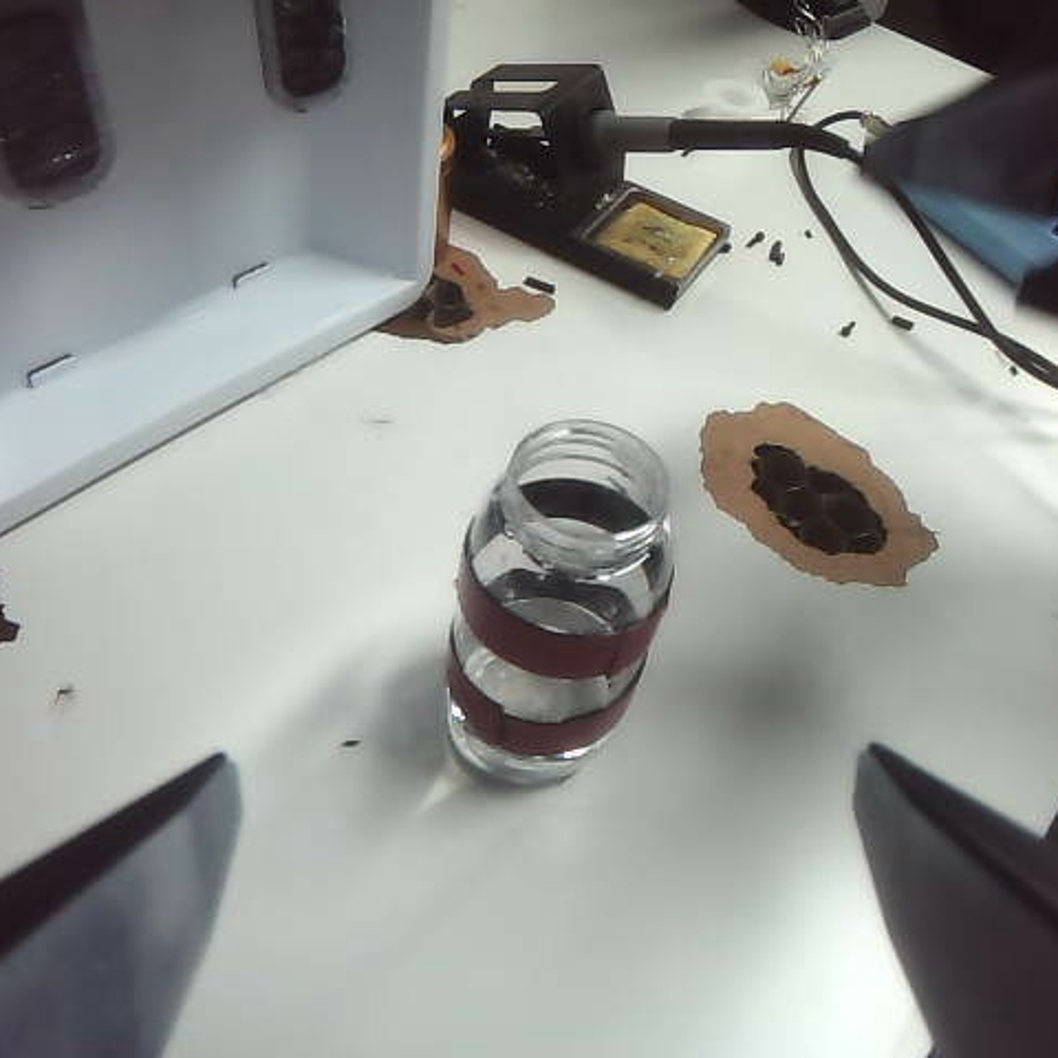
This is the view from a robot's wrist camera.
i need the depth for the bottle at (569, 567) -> 0.257 meters
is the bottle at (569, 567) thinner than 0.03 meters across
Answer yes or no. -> no
